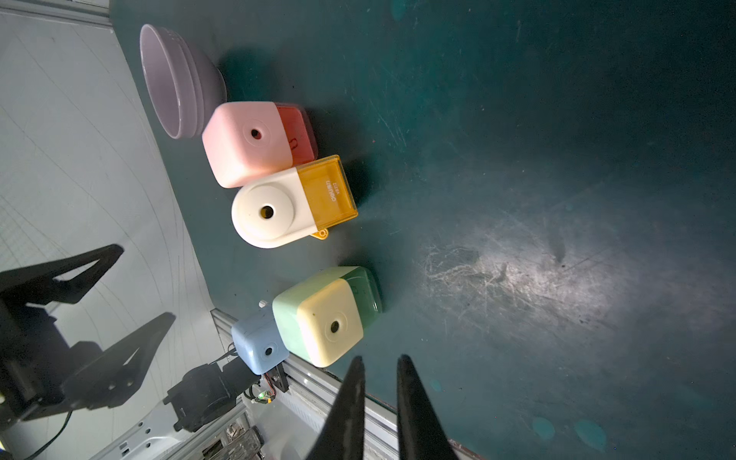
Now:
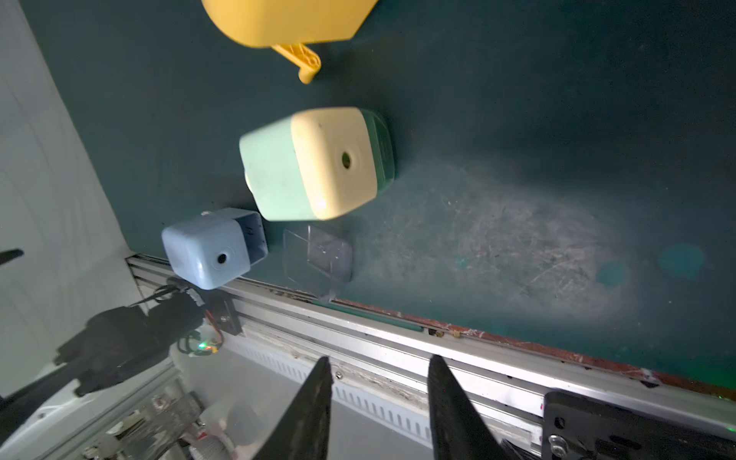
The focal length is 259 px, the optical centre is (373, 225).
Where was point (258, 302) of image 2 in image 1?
[299, 370]
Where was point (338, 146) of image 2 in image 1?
[327, 321]
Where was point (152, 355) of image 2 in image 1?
[224, 403]
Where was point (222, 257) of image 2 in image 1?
[269, 350]
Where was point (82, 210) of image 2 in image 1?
[184, 275]
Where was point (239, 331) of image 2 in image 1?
[287, 389]
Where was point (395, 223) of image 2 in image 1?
[388, 343]
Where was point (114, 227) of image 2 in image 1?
[204, 286]
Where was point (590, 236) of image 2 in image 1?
[523, 395]
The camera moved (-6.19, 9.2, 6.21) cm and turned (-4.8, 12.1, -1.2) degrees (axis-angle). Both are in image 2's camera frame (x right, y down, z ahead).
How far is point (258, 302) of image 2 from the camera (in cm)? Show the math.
In image 1: (299, 370)
Lens distortion: small, but non-square pixels can throw off triangulation
Estimated depth ≈ 36.0 cm
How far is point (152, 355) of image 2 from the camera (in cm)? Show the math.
In image 1: (224, 403)
Lens distortion: small, but non-square pixels can throw off triangulation
Estimated depth ≈ 36.3 cm
